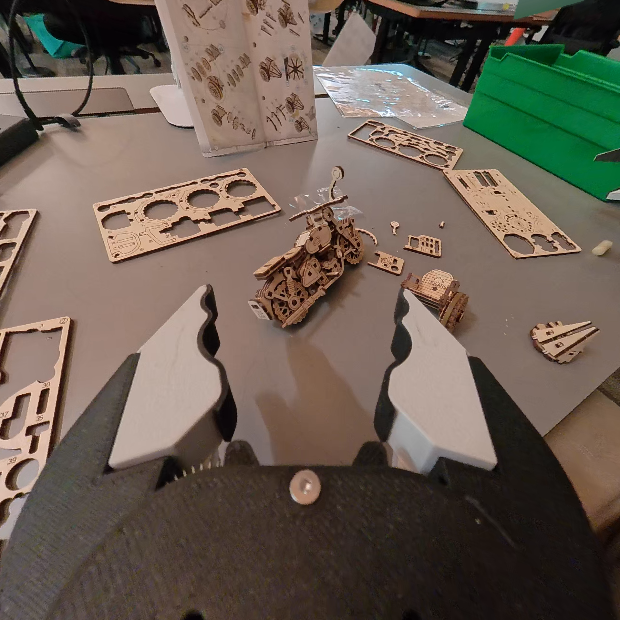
[request] How much more distant than the instruction booklet located at (248, 74) is pixel (463, 52) in centimetres?
[reply] 199.7 centimetres
[request] How much more distant than the wooden motorcycle model located at (308, 255) is the green bin located at (550, 97) in centimetres?
[reply] 16.0 centimetres
[request] How much more distant than pixel (260, 405) is pixel (2, 26) in centimetres?
[reply] 218.9 centimetres
[request] How much more distant than pixel (589, 66) is pixel (552, 39) in centimetres?
[reply] 167.5 centimetres
[request] How much more distant than pixel (36, 316) is pixel (443, 79) in centimetres?
[reply] 305.9 centimetres
[request] Now find how far pixel (260, 405) is from the instruction booklet located at (248, 74). (in centimetres)
[reply] 38.2 centimetres
